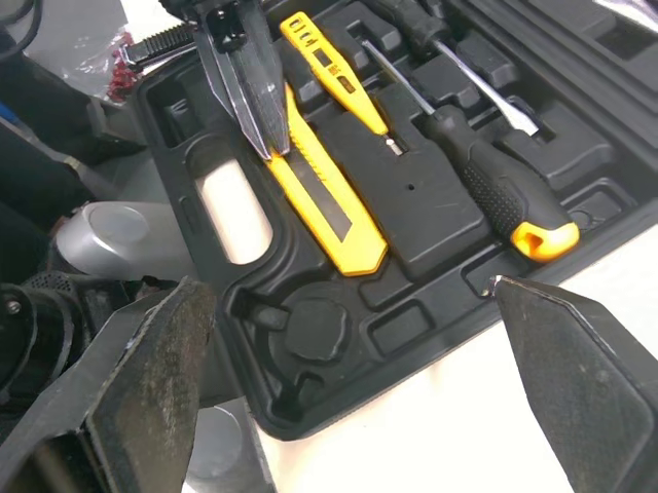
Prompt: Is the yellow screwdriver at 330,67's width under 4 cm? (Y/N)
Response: Y

